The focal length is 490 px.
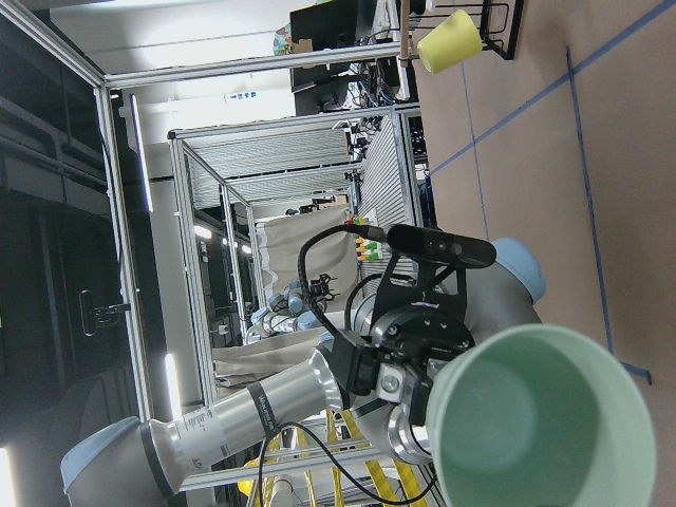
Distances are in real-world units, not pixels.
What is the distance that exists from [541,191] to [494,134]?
0.199 meters

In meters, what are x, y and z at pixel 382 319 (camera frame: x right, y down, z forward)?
(0.034, 0.053, 0.382)

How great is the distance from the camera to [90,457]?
2.158 ft

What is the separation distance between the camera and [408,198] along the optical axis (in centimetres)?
209.7

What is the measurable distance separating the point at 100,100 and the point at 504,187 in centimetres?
110.4

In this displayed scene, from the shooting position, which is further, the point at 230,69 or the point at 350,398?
the point at 230,69

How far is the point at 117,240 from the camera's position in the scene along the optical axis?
1.376 meters

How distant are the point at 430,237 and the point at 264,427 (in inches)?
16.79

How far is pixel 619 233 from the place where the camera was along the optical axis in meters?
0.612

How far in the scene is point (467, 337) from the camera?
371mm

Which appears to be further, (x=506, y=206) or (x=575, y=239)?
(x=506, y=206)

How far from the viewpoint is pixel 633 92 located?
0.551m

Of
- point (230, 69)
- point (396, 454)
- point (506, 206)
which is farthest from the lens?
point (230, 69)

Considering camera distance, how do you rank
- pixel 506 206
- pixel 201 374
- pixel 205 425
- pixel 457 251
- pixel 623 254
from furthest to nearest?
1. pixel 201 374
2. pixel 506 206
3. pixel 205 425
4. pixel 623 254
5. pixel 457 251

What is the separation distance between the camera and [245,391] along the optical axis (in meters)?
0.725

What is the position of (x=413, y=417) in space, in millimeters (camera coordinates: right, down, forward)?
(42, 93, 275)

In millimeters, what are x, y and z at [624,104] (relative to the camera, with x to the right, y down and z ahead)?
(333, -172, 567)

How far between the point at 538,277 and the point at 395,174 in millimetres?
1700

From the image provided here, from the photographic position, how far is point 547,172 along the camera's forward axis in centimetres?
77.0

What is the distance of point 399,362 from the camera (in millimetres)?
321

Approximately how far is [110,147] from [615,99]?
125.5 cm

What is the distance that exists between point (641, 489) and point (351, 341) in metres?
0.177

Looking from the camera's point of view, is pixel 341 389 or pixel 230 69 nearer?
pixel 341 389
